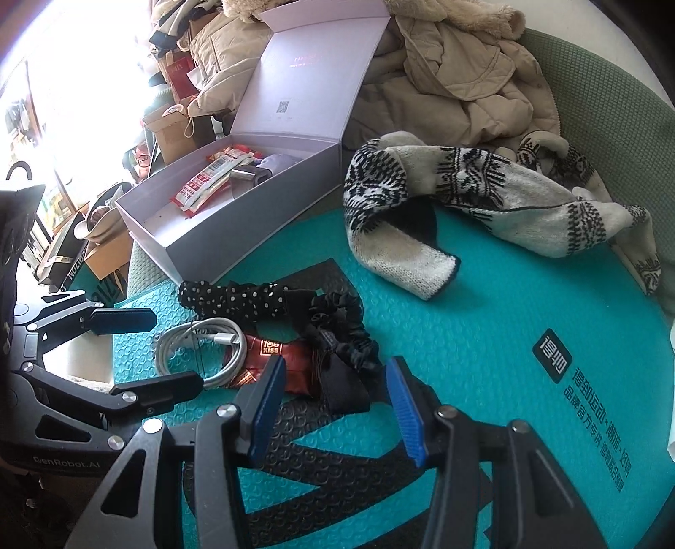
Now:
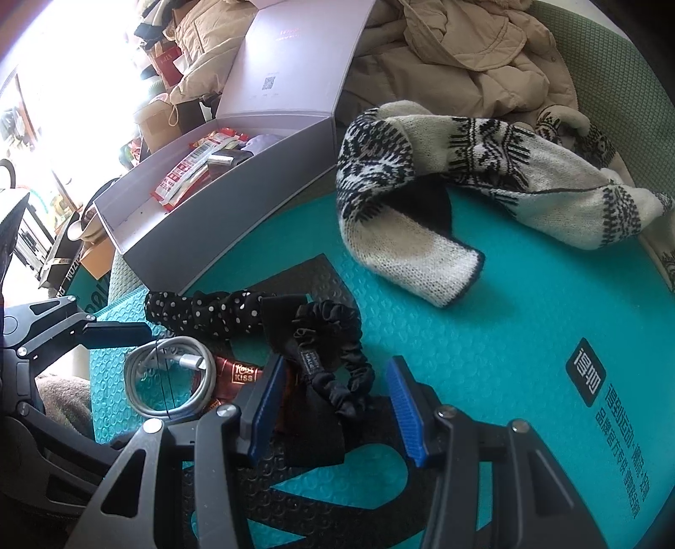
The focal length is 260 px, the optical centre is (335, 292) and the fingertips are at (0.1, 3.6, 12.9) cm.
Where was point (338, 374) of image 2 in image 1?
[351, 345]
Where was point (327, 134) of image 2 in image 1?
[334, 158]
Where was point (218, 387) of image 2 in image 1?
[248, 360]
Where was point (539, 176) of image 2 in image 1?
[513, 197]
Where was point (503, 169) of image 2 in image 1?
[482, 191]
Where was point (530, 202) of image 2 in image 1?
[502, 218]
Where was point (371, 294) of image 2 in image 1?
[371, 289]
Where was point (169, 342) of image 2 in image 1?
[204, 322]
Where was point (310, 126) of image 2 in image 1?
[321, 151]
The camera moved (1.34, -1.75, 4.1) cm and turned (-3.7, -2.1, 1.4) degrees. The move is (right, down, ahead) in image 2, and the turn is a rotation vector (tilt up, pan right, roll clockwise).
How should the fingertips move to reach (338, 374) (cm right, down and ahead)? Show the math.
Match in image 1: (351, 345)
Lens distortion: small
With the camera's turn undone = (351, 345) rotated by (3.7, 2.1, -1.4) degrees = (361, 327)
Parallax in y = 327 - 374 = -47 px
Pixels from centre = 327 - 292 = 35 px
Depth = (focal length × move down - pixels from centre × move ahead) / parallax = (260 × (-1.75) - 35 × 4.1) / (-47) = (-455 - 143.5) / (-47) = -598.5 / (-47) = 12.7 cm
Right of the camera = (x - centre x) × depth / focal length = (338 - 335) × 12.7 / 260 = 0.1 cm
Down from the camera = (y - centre y) × depth / focal length = (374 - 292) × 12.7 / 260 = 4.0 cm
Offset = (right, down, depth) - fingertips = (0.1, 4.0, 12.7) - (0.1, 3.6, 12.9) = (0.0, 0.4, -0.2) cm
Between the fingers? yes
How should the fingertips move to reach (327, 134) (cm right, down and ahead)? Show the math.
Match in image 1: (334, 158)
Lens distortion: too large to triangulate
Estimated depth ≈ 22.6 cm
Right of the camera ≈ -0.8 cm
Down from the camera ≈ -15.7 cm
Offset = (right, down, depth) - fingertips = (-0.8, -15.7, 22.6) - (0.1, 3.6, 12.9) = (-0.9, -19.3, 9.7) cm
Between the fingers? no
